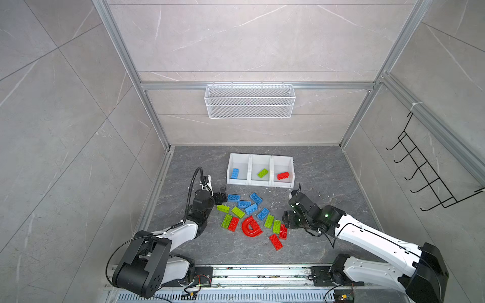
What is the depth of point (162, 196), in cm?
99.4
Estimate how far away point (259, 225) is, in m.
0.887
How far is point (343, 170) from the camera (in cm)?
110.7
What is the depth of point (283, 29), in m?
0.761
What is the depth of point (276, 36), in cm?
77.6
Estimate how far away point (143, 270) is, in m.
0.425
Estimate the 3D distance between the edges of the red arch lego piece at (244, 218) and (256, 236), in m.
0.099
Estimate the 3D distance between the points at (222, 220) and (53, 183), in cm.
61.3
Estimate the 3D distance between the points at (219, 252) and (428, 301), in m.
0.670
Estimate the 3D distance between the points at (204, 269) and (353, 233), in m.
0.588
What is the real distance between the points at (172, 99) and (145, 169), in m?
0.417
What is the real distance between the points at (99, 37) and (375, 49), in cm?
114.8
